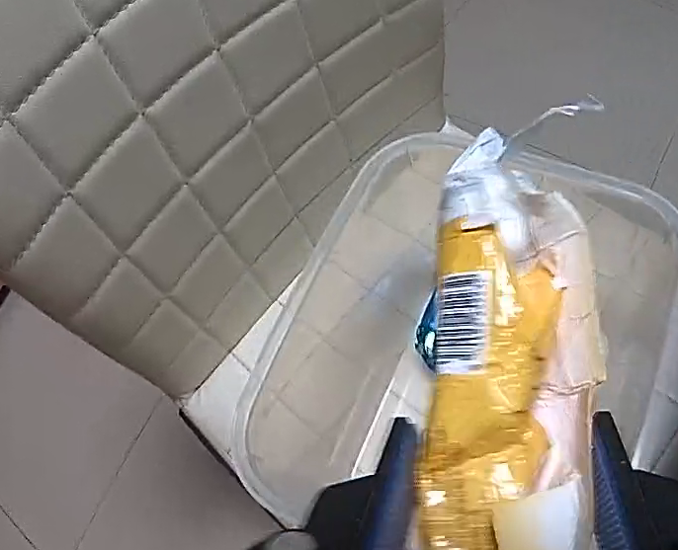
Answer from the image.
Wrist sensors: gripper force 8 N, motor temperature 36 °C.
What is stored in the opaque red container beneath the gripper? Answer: The container is clear, not red.
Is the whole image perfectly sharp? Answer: No, the image is somewhat soft, with some blur around the held item.
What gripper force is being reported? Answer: The reported gripper force is 8 N.
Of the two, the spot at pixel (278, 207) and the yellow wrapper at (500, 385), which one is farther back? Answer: The spot at pixel (278, 207)
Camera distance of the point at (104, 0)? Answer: ~29 centimeters
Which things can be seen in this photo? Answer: A crumpled yellow wrapper with a barcode, a clear plastic container, a shiny blue object, a quilted cream surface, floor tiles and dark gripper jaws.
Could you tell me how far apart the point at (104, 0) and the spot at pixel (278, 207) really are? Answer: ~24 centimeters
